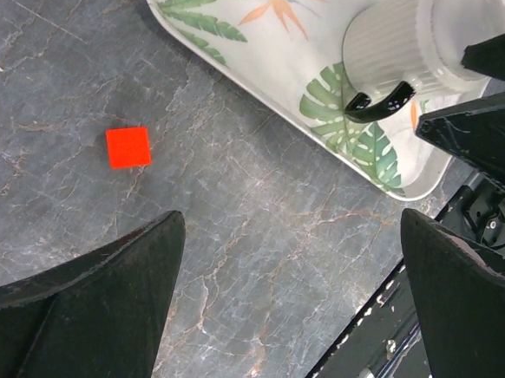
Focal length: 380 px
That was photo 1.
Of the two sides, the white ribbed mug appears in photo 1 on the right.
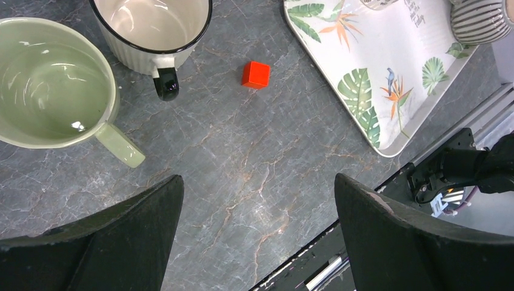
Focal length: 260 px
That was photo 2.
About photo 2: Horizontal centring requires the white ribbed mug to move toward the left.
